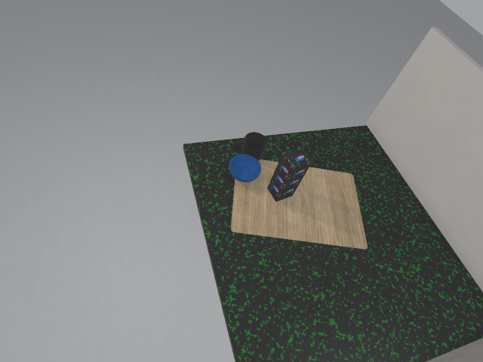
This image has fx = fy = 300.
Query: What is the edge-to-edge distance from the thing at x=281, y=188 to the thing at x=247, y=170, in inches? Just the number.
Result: 1.6
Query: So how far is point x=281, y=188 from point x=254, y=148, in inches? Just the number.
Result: 9.2
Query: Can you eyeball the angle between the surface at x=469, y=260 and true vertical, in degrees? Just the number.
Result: 0
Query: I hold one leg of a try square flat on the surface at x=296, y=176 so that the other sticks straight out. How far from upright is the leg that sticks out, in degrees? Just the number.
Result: 90
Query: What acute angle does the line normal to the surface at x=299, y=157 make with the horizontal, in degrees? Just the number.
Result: 90
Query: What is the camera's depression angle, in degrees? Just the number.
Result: 53
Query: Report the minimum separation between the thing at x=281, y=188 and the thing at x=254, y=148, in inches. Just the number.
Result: 4.4
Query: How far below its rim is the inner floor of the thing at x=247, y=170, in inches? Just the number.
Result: 1.5
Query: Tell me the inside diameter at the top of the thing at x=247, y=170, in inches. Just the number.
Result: 4.2
